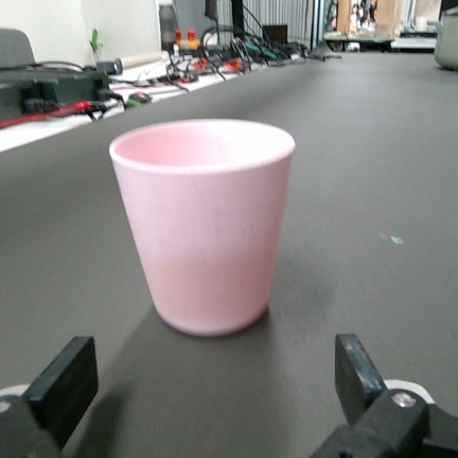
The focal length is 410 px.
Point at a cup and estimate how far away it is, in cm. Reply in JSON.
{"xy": [206, 224], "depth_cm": 15.3}
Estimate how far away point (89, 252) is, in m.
0.25
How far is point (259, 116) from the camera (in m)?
0.61
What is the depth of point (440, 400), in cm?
15.1
